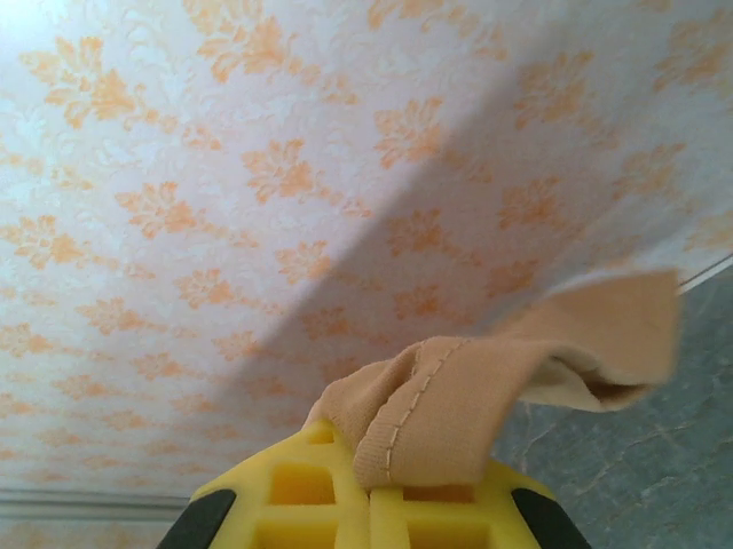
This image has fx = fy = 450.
Judging by eye, point (477, 300) is 448 mm from the camera.
Measured point to point, point (477, 300) and point (2, 318) are 430 mm apart.
Looking through the camera, point (2, 318) is about 385 mm away.
Looking at point (180, 466) and point (347, 265), the one further back is point (180, 466).
Comparing how far point (594, 483) and point (326, 450) are from the camera, the farther is point (594, 483).
The range from the camera to point (237, 283) is 387 mm.
